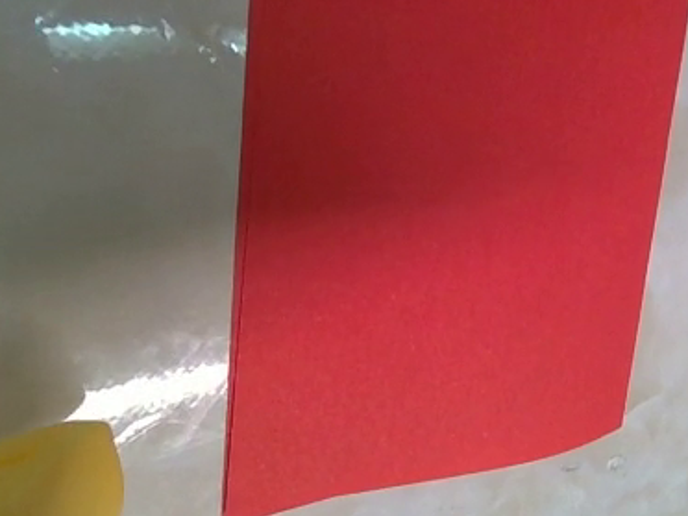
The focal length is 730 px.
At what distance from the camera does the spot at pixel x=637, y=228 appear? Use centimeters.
approximately 15.9cm
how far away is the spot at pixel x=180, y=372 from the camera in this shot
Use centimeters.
approximately 11.7cm
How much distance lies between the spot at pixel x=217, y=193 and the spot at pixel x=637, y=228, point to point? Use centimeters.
approximately 9.8cm
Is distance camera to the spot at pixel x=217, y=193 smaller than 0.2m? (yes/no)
yes
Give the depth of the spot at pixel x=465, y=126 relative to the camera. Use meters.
approximately 0.128m
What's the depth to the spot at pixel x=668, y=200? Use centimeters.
approximately 16.2cm
